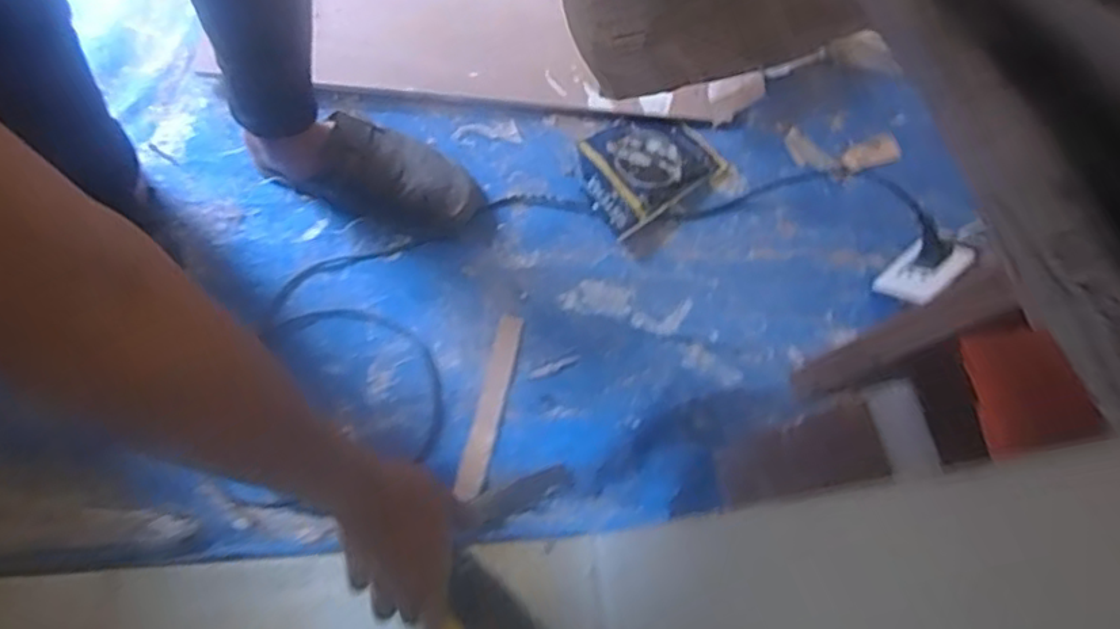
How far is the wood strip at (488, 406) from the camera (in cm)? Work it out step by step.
Opposite edges: (513, 315), (465, 500)
Real size ≈ 20.9 cm
Size in pixels = √((513 − 465)² + (500 − 315)²) = 191 px
Focal length ≈ 770 px
Distance = focal length × real size ÷ size in pixels = 770 × 20.9 ÷ 191 = 84.3 cm
